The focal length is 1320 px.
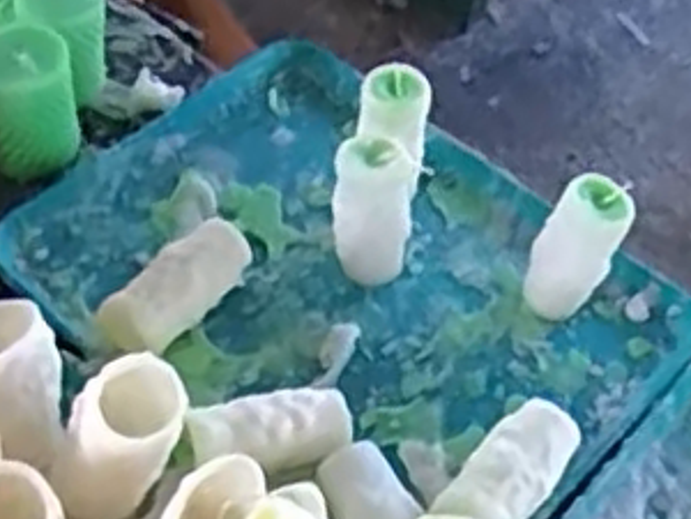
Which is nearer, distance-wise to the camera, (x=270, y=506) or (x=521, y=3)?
(x=270, y=506)

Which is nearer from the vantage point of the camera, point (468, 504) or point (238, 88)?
point (468, 504)

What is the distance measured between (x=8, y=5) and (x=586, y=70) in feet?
4.318

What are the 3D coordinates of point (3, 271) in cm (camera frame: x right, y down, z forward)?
(-24.4, 0.8, 94.6)

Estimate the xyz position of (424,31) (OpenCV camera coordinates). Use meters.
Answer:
(0.133, -0.381, 2.203)

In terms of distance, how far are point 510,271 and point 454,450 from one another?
0.166m

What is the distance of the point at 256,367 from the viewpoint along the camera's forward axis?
925 millimetres

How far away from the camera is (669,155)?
2.049 meters

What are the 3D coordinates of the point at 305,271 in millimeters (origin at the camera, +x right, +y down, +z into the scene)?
(-30, 8, 977)

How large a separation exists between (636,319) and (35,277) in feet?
1.431

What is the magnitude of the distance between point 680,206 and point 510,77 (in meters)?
0.353

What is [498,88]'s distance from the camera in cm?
211.1

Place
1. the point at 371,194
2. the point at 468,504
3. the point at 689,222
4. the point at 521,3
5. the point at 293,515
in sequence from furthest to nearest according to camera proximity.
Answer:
the point at 521,3 → the point at 689,222 → the point at 371,194 → the point at 468,504 → the point at 293,515

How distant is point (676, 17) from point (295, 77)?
4.345ft

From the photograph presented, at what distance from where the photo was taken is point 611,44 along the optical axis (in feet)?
7.210

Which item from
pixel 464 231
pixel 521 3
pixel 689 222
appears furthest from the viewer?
pixel 521 3

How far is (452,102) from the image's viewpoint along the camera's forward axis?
81.75 inches

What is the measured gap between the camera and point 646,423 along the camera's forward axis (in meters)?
0.902

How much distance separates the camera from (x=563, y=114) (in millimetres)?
2094

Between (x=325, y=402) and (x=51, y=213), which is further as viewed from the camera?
(x=51, y=213)

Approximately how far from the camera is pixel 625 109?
2113mm

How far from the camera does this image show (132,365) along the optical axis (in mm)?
810

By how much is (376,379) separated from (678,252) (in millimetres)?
1156
